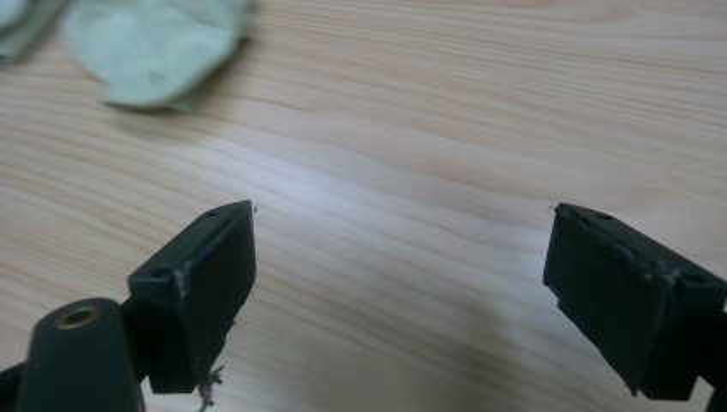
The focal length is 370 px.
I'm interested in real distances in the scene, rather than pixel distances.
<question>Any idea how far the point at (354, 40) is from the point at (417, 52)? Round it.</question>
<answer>3 cm</answer>
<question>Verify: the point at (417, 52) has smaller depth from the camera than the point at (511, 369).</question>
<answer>no</answer>
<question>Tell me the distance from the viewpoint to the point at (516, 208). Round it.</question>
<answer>14 cm</answer>
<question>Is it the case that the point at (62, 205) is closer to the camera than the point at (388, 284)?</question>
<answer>no</answer>
